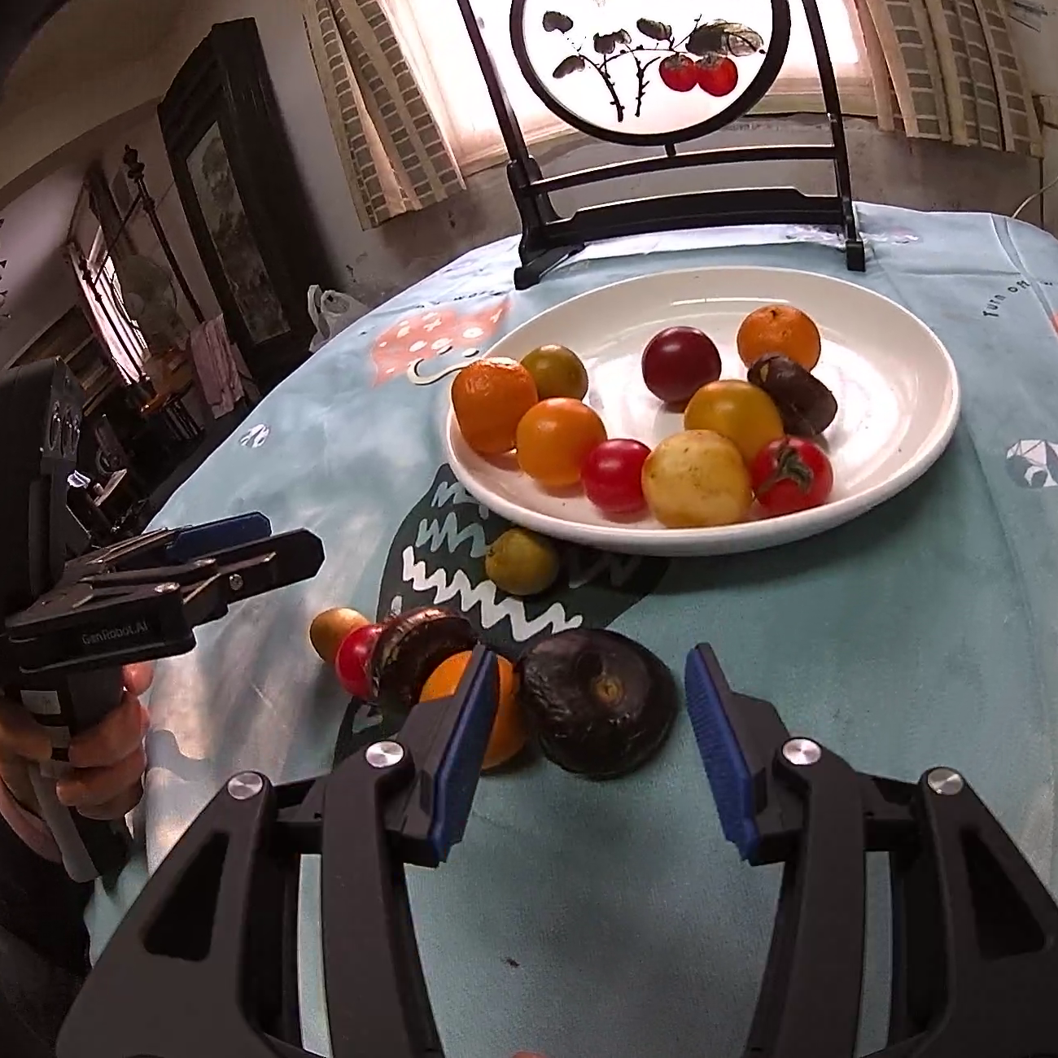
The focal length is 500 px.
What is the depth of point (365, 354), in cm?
44.9
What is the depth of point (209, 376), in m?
1.514
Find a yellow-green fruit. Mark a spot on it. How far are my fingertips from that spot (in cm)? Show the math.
Where the fingertips would meet: at (600, 669), depth ~ 12.9 cm
Yellow-green fruit: at (522, 561), depth ~ 18.1 cm
Forward = object depth - fingertip depth = 18.1 - 12.9 = 5.2 cm
Right of the fingertips ~ -2.8 cm
Down from the fingertips ~ -2.5 cm
Total distance = sqrt(forward**2 + right**2 + down**2) = sqrt(5.2**2 + (-2.8)**2 + (-2.5)**2) = 6.4 cm
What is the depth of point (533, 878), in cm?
11.8
